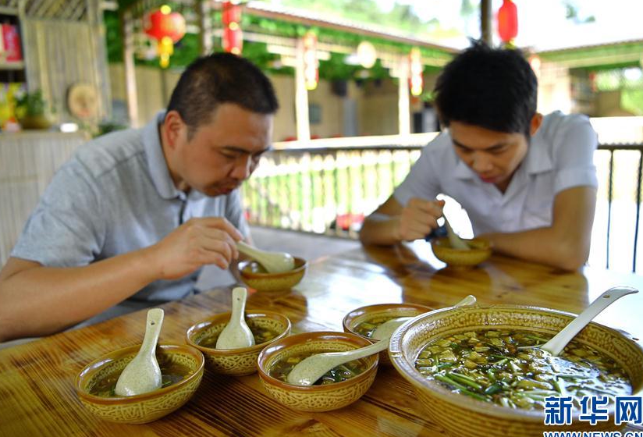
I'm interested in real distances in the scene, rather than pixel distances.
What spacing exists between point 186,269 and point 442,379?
0.73m

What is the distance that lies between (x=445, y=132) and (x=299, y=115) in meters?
7.43

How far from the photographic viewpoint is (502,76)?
1650mm

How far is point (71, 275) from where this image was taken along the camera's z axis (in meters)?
1.22

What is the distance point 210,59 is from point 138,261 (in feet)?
2.37

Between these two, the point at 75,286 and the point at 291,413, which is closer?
the point at 291,413

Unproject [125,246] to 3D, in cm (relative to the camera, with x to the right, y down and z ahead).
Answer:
(-67, 10, 163)

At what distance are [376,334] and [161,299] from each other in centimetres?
100

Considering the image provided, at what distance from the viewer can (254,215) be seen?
6759mm

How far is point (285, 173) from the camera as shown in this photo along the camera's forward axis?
21.6ft

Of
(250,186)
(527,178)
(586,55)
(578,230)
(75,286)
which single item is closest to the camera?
(75,286)

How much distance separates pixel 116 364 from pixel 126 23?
8.82 meters

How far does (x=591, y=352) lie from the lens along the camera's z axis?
784 mm

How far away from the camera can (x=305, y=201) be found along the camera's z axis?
683 cm

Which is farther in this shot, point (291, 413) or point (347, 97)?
point (347, 97)

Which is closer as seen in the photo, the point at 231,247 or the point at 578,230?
the point at 231,247

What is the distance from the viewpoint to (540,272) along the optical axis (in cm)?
153

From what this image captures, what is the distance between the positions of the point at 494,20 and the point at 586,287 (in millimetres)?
3445

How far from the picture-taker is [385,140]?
405 inches

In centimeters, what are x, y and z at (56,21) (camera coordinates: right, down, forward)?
(-300, -223, 539)

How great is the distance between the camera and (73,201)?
145 centimetres

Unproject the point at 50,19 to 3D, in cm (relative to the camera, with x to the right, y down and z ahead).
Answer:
(-304, -222, 533)

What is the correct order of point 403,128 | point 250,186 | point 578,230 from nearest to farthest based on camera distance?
point 578,230 → point 250,186 → point 403,128
